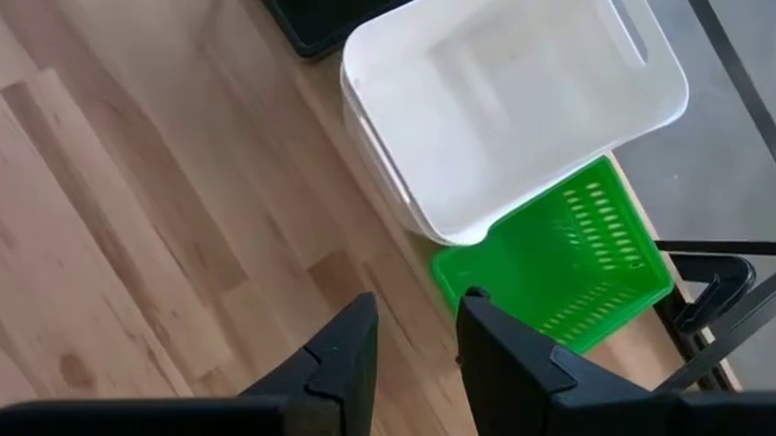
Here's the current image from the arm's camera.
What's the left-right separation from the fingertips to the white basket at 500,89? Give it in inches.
3.3 inches to the right, roughly.
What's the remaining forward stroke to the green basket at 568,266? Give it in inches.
9.2 inches along the approach axis.
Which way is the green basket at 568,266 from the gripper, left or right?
Right!
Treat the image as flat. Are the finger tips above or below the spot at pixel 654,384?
The finger tips appear above the spot at pixel 654,384 in the image.
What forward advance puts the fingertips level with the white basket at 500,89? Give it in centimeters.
26.2 centimeters along the approach axis.
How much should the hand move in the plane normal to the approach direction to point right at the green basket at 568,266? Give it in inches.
Move the gripper 5.9 inches to the right and 3.7 inches down.
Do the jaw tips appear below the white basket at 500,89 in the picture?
Yes.
